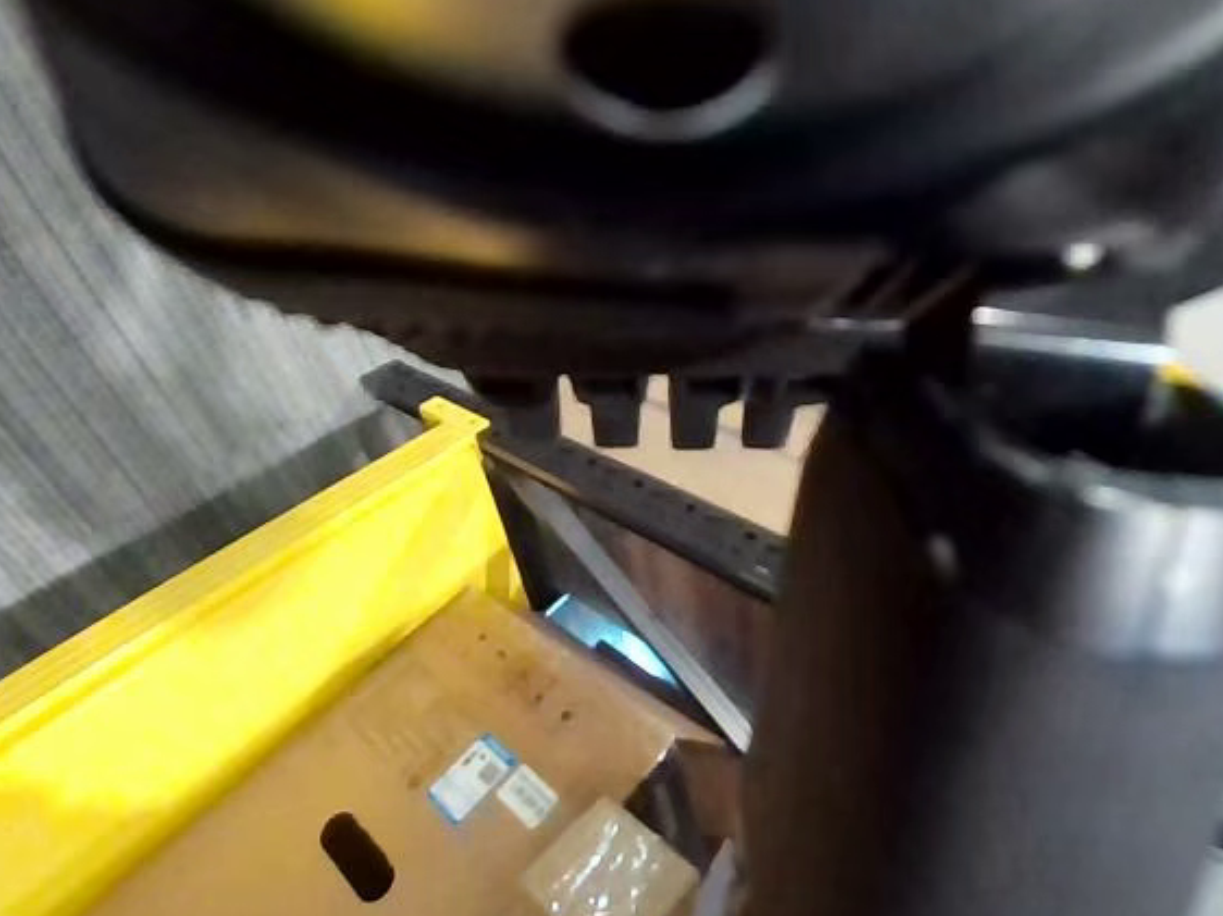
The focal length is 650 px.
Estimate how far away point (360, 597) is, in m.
0.546
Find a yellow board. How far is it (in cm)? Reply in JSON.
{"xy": [96, 751], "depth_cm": 44.5}
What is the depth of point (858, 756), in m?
0.059
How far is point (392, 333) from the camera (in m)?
0.064
